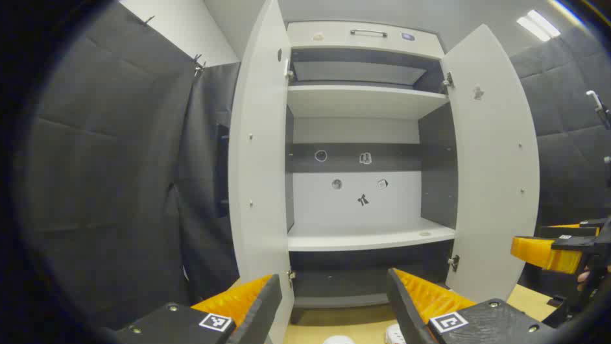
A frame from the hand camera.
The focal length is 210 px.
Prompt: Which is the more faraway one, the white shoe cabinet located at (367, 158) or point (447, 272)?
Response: white shoe cabinet located at (367, 158)

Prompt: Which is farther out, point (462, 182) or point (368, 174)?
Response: point (368, 174)

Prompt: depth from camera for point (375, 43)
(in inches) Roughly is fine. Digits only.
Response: 20

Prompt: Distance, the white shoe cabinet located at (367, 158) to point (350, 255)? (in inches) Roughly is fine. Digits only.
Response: 16

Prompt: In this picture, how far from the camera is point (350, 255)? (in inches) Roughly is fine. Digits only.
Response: 28

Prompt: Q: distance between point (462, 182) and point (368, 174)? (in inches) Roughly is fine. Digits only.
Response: 14

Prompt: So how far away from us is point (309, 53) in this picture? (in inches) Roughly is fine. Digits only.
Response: 22

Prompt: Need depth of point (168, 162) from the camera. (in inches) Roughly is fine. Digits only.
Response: 32

